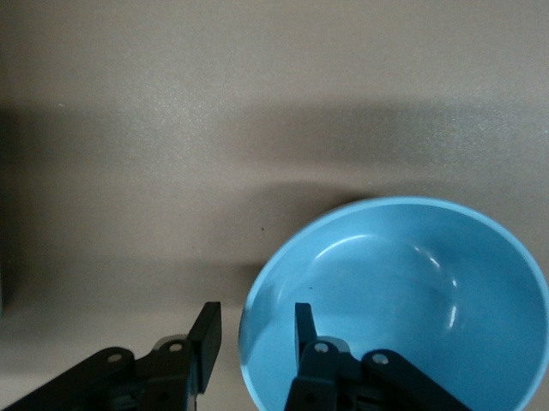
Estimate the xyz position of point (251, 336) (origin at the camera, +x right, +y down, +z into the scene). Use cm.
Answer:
(-1.1, 5.5, 14.4)

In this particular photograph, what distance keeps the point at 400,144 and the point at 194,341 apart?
133 millimetres

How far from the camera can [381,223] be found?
0.163 metres

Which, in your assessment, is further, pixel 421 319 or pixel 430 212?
pixel 421 319

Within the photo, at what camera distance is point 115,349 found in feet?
0.368

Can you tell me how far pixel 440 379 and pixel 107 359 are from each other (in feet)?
0.536

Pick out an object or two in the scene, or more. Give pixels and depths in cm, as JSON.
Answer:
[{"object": "blue bowl", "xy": [404, 291], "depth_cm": 18.1}]

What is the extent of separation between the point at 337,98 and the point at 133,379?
14.6cm

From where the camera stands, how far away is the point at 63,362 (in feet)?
0.652

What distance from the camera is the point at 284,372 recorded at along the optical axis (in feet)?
0.544

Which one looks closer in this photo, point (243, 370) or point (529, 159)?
point (243, 370)

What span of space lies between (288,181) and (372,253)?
5.8 cm

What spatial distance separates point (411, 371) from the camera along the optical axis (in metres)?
0.102

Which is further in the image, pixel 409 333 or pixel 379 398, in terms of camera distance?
pixel 409 333

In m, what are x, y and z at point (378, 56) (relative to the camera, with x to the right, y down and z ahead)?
(0.049, -0.074, 0.160)

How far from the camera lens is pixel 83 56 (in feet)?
0.526

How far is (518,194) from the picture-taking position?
17.5 cm

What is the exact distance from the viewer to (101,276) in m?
0.186
